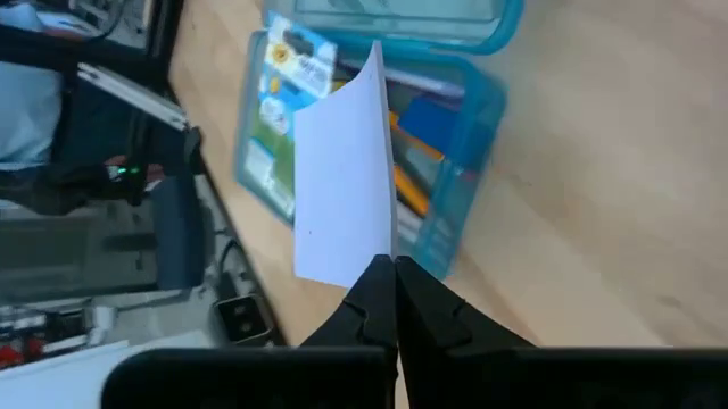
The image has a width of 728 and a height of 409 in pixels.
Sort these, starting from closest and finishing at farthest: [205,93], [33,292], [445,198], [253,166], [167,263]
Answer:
[445,198] → [253,166] → [205,93] → [167,263] → [33,292]

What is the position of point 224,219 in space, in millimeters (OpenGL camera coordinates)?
(-157, -15, -426)

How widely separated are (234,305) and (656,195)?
31.6cm

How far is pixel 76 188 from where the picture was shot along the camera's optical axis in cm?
64.2

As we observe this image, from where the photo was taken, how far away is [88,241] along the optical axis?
6.324 ft

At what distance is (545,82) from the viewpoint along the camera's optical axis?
166mm

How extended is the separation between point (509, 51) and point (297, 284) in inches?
9.40

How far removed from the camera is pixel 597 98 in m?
0.152

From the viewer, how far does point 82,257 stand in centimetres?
191.8

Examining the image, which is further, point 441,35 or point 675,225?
point 441,35

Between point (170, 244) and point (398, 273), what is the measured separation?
173.7cm

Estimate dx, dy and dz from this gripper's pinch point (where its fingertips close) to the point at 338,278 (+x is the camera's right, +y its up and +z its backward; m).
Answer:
(-0.019, -0.010, -0.038)

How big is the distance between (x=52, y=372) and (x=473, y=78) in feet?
9.637

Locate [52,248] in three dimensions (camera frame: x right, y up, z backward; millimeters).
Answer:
(-1567, -211, -1858)

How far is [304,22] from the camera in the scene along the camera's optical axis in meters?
0.298

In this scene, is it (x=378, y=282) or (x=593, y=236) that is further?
(x=593, y=236)

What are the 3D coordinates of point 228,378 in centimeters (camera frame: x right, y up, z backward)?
(-1.3, -1.6, -3.5)

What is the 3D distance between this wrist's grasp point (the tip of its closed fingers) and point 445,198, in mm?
85

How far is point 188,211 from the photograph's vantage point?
152.3 centimetres

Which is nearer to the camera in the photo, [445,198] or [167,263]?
[445,198]

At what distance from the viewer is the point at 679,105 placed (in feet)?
0.436

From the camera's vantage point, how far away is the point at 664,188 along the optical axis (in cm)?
13.7

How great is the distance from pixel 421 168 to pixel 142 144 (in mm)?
586

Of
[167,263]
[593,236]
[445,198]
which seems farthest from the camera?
[167,263]

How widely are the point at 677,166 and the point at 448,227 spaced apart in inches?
3.77

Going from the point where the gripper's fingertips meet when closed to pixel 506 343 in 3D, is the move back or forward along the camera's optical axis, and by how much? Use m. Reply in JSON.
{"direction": "back", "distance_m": 0.051}

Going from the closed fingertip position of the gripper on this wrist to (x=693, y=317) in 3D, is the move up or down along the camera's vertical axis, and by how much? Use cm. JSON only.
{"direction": "down", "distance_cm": 2.2}
